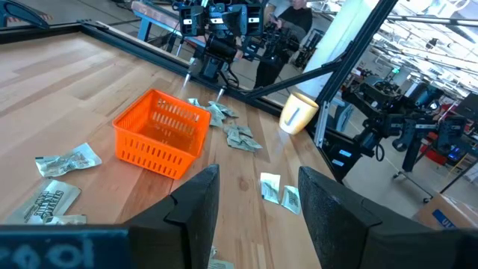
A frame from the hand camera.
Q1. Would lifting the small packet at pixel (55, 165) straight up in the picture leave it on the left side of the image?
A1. yes

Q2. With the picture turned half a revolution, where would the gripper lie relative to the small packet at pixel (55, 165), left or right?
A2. left

